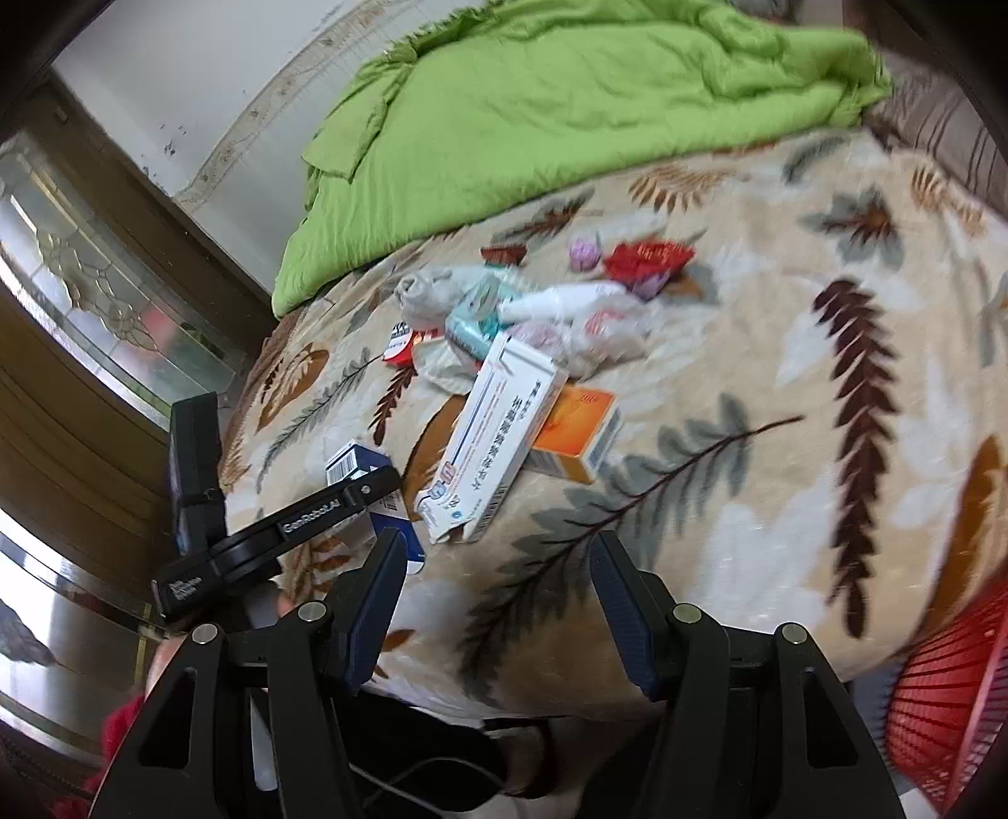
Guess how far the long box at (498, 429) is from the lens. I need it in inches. 8.1 in from the camera.
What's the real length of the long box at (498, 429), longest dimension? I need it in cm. About 11.7 cm, I think.
